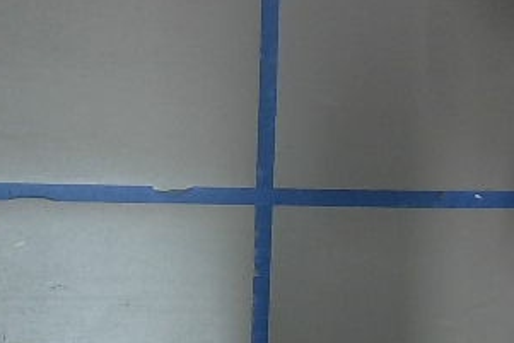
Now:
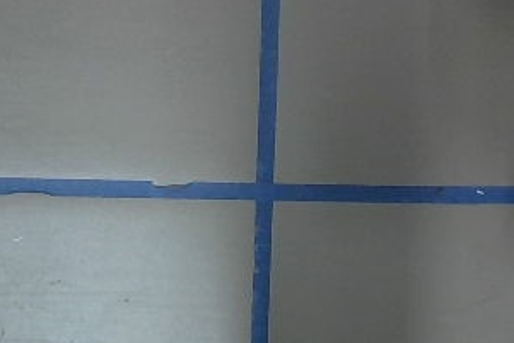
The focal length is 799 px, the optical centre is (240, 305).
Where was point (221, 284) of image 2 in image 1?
[221, 288]
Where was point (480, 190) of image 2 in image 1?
[479, 194]
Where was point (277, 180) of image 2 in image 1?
[276, 184]
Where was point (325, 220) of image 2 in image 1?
[324, 225]
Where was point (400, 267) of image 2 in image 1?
[399, 270]
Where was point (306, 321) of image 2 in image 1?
[306, 325]
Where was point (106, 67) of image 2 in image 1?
[107, 73]
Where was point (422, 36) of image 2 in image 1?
[420, 42]
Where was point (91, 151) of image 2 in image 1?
[92, 156]
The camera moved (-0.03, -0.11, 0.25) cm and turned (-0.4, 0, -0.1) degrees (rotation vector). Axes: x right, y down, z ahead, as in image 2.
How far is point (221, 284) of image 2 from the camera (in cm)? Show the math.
In image 1: (221, 288)
Lens distortion: small
Without the rotation = (221, 288) rotated by (0.4, 0, 0.1) degrees = (221, 282)
Parallax in y = 282 − 284 = -2 px, too small to triangulate
Depth ≈ 46.3 cm
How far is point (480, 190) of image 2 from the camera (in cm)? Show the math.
In image 1: (479, 194)
Lens distortion: small
Without the rotation = (479, 194) rotated by (0.4, 0, 0.1) degrees = (479, 189)
Parallax in x = 479 − 480 = -1 px, too small to triangulate
Depth ≈ 45.4 cm
